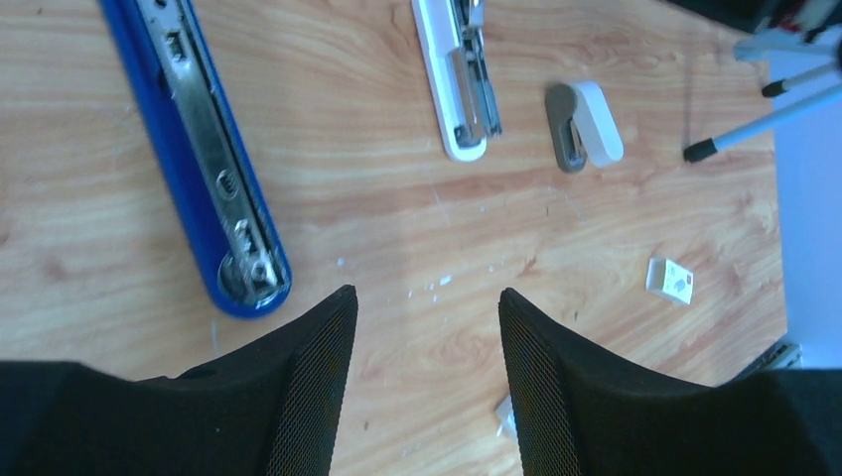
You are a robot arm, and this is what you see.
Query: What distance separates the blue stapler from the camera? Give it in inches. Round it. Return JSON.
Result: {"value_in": 6}
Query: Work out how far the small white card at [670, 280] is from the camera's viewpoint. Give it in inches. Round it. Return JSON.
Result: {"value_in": 15}
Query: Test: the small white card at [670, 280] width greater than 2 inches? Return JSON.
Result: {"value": false}
